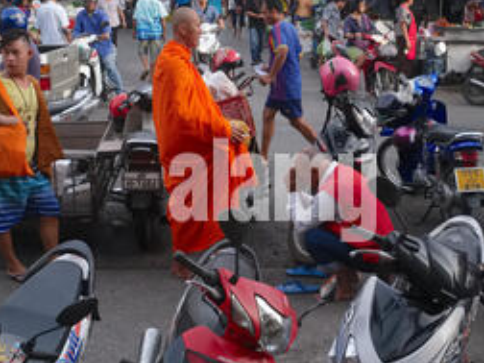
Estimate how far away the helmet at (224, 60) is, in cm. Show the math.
Edge pixels: (211, 60), (242, 60)
Physical size ≈ 28.0 cm
Apparent size = 242 - 211 = 31 px
Focal length ≈ 790 px
Depth = focal length × physical size / apparent size = 790 × 28.0 / 31 = 713.5 cm
